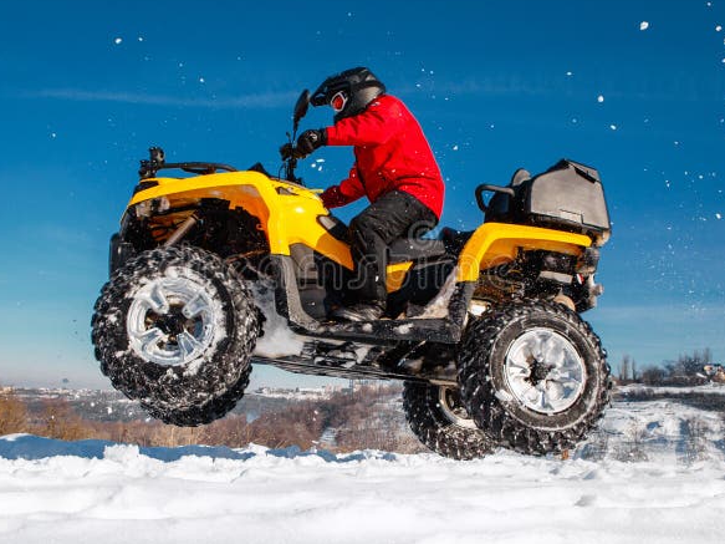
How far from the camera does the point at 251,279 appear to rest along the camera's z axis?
5405 mm

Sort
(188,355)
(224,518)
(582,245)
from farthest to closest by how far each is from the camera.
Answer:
(582,245) > (188,355) > (224,518)

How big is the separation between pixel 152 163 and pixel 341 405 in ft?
244

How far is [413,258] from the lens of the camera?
5.02 meters

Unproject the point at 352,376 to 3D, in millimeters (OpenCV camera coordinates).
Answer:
(-87, 901, 5862)

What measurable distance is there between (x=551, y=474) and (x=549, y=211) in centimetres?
184

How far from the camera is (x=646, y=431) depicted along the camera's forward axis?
77.2 meters

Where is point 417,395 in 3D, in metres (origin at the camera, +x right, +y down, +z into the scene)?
(0.53, 1.19, 6.61)

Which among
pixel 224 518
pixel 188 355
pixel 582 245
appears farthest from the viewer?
pixel 582 245

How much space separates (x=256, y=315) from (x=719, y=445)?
8605 centimetres

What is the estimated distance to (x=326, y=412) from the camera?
8014 centimetres

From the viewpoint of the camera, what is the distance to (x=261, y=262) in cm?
519

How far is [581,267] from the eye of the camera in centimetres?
519

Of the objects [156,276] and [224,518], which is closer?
[224,518]

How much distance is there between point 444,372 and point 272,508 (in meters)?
3.33

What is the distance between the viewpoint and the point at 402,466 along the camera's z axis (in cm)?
481

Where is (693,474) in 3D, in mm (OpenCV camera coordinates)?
(2065, 1264, 4307)

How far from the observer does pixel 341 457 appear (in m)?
5.96

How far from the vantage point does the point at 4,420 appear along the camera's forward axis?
39.5m

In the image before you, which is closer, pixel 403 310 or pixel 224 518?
pixel 224 518

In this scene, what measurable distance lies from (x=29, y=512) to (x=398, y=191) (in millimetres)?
3499

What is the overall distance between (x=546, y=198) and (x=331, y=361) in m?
2.07

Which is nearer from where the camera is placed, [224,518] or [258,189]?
[224,518]
